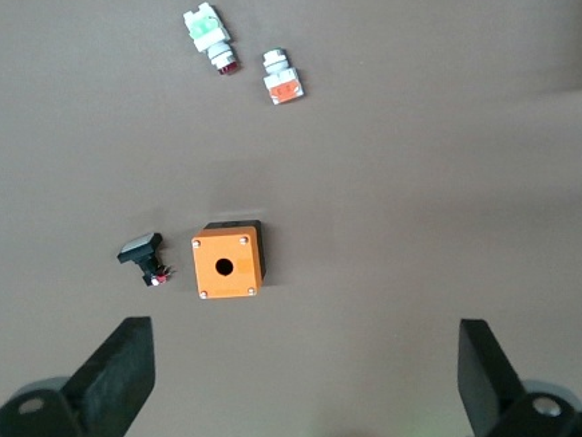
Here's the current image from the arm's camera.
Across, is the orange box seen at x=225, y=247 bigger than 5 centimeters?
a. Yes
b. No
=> a. Yes
